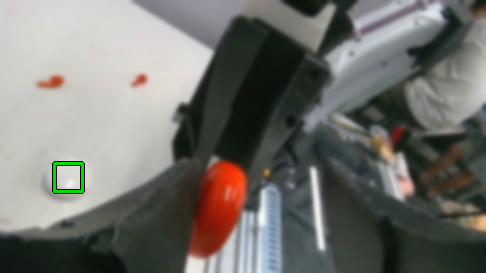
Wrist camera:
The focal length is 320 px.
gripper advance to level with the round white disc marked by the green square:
10.1 cm
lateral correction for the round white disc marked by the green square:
Left
